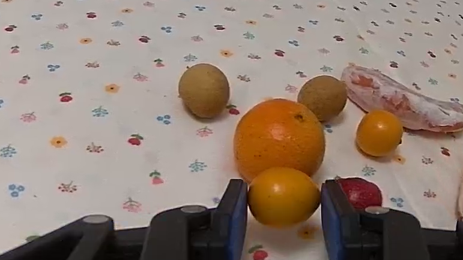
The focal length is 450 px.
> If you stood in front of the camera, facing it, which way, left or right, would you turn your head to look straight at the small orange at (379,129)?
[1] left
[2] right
[1]
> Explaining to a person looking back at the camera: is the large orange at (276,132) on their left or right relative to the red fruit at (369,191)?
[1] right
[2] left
[1]
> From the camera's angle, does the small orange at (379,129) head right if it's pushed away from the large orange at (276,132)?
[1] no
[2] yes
[2]
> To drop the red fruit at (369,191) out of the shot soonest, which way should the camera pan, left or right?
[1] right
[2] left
[2]
